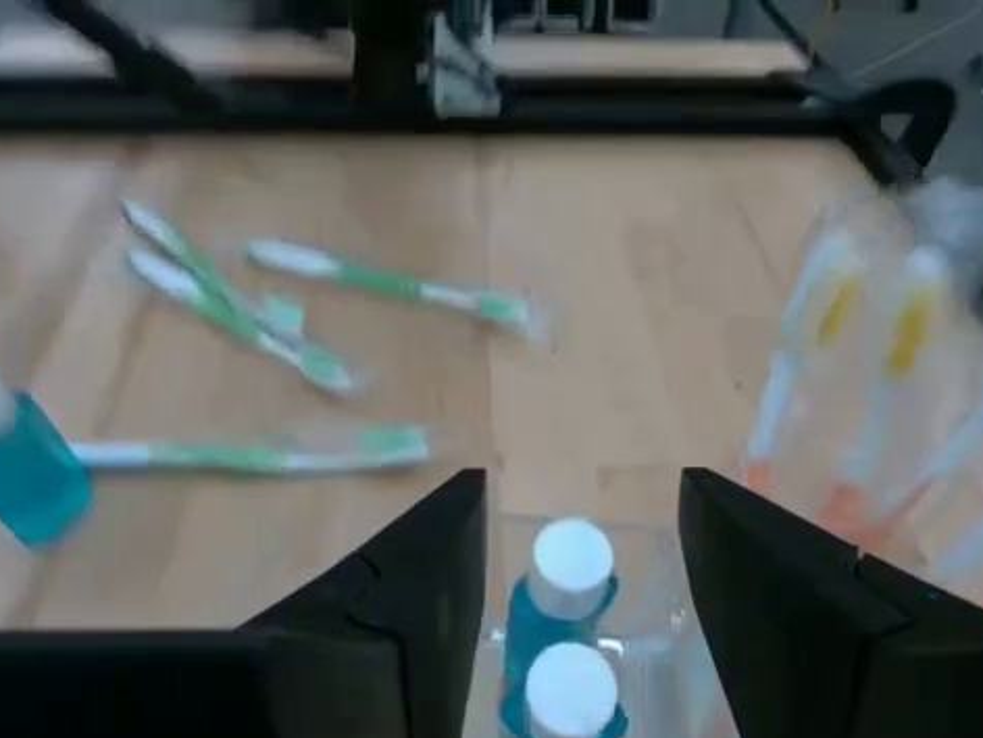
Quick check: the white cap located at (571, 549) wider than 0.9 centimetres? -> yep
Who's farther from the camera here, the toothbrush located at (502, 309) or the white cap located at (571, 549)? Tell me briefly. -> The toothbrush is more distant.
